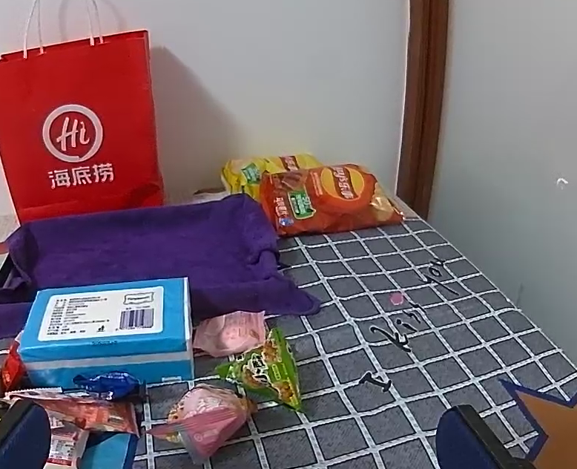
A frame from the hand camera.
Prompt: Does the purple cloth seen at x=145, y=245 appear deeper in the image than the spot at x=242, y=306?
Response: Yes

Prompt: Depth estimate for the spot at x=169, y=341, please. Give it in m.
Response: 0.360 meters

